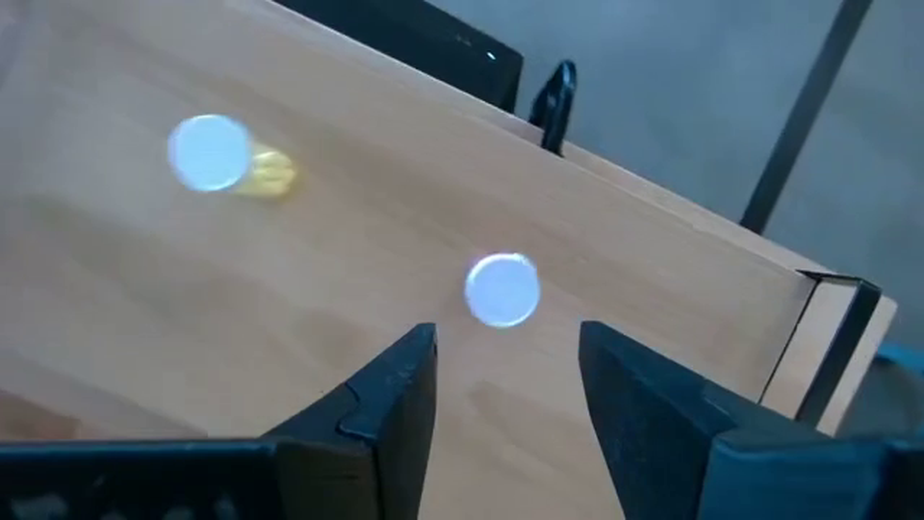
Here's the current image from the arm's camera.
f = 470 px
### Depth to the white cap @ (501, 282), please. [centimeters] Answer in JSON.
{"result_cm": 17.0}

